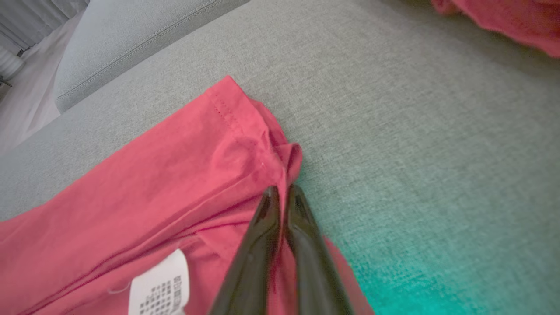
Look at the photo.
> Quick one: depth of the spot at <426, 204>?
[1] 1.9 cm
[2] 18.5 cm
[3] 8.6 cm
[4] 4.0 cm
3
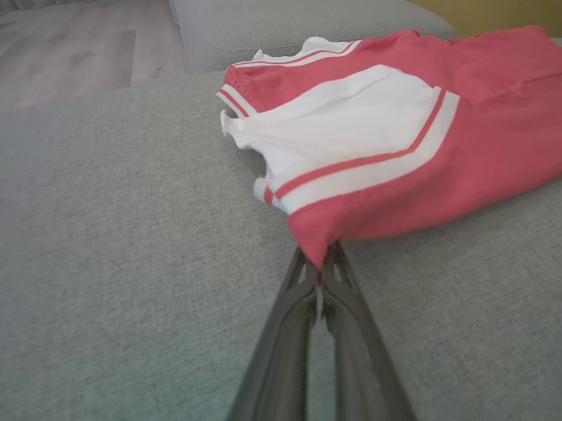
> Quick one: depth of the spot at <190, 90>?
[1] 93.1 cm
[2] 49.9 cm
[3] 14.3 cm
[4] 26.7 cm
4
